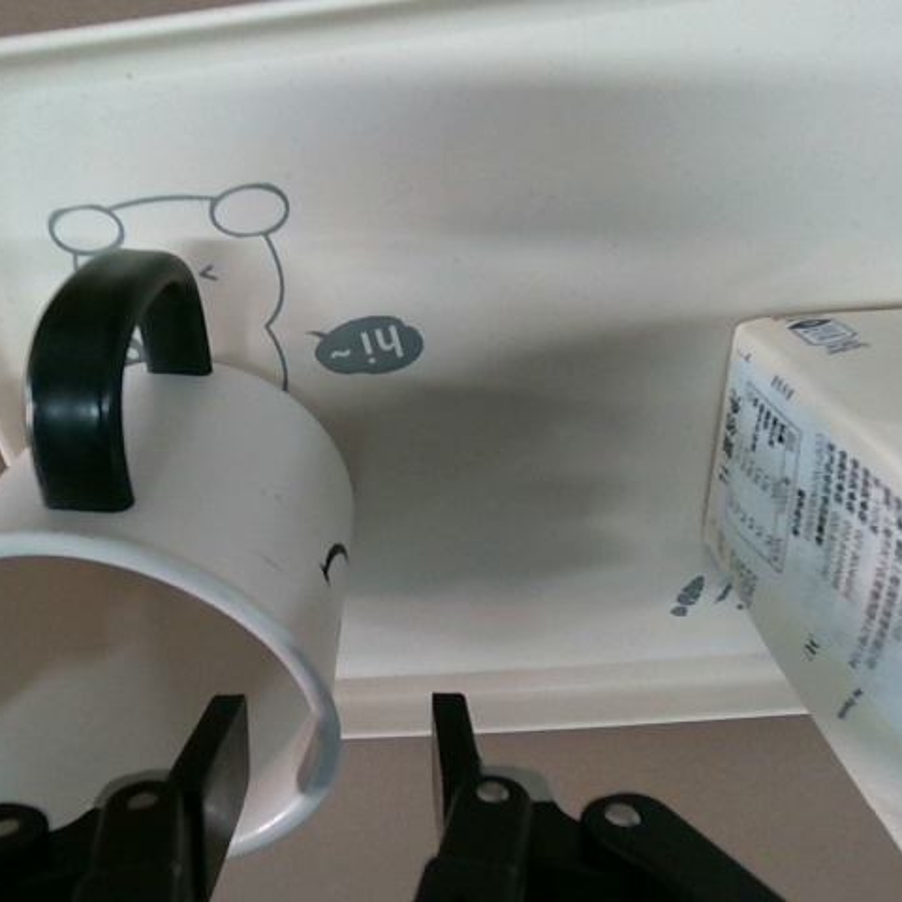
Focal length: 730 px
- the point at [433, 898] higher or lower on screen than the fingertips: lower
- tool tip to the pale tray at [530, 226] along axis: 0.8 inches
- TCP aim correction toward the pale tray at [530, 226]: 1.8 inches to the right, 4.6 inches up
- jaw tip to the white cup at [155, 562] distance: 2.7 inches
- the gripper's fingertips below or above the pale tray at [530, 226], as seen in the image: below
